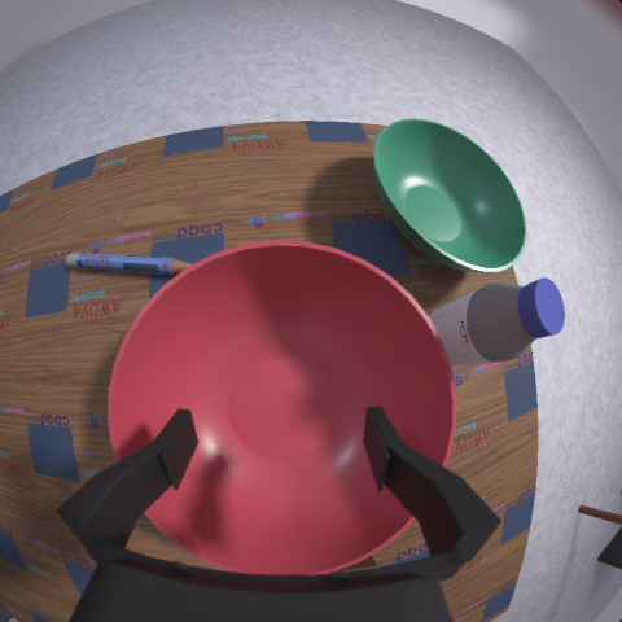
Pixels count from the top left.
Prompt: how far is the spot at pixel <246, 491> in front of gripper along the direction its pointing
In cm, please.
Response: 3.0 centimetres

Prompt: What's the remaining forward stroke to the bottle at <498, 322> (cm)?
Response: 2.0 centimetres

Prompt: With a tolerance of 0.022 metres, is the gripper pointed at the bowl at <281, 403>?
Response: no

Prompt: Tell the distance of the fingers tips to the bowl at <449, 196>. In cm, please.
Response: 27.7 centimetres

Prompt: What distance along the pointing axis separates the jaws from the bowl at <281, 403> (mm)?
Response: 72 millimetres

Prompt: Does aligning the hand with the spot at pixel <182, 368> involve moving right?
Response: no

